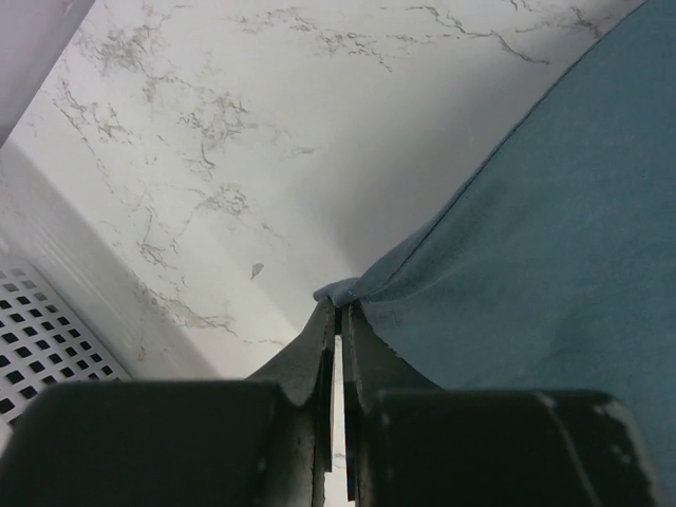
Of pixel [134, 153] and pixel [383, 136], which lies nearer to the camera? Pixel [383, 136] is closest.
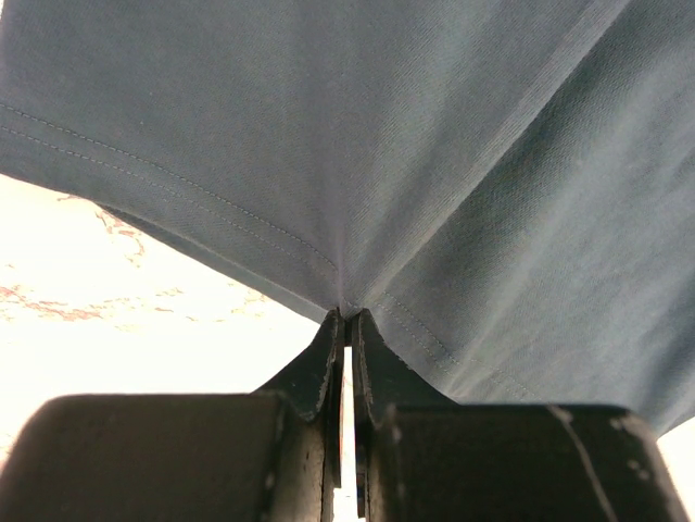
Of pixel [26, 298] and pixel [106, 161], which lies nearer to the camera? Pixel [106, 161] is closest.
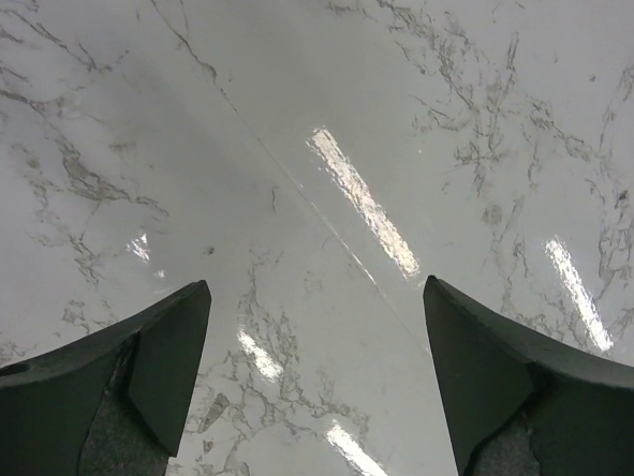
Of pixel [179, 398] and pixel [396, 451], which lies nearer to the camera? Pixel [179, 398] is closest.
